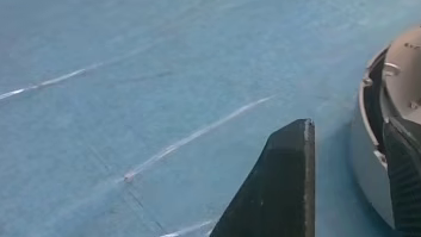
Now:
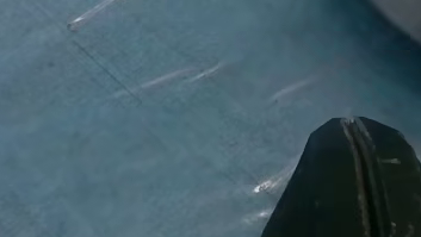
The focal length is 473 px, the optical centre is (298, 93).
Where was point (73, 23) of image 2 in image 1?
[129, 176]
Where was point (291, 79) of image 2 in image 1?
hidden
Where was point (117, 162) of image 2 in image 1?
out of view
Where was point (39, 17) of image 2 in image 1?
[104, 170]
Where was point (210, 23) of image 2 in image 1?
[231, 181]
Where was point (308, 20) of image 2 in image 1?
hidden
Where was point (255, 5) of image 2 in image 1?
hidden
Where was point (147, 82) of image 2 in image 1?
[183, 230]
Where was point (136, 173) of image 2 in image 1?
out of view
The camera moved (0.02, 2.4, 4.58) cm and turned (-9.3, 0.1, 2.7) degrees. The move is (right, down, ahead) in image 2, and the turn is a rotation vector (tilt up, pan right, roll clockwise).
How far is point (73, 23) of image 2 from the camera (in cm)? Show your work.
Match in image 1: (129, 176)
Lens distortion: small
Without the rotation = (129, 176) rotated by (9.3, -0.1, -2.7) degrees = (133, 106)
Disparity in y = 106 - 23 = 83 px
Pixels from centre = 106 - 93 = 13 px
Depth = (focal length * move down - pixels from centre * move ahead) / disparity = (473 * 2.4 - 13 * 4.58) / 83 = (1135.2 - 59.54) / 83 = 1075.66 / 83 = 13.0 cm
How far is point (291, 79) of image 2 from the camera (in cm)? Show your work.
Match in image 1: hidden, so can't triangulate
Depth by eye: about 11.6 cm
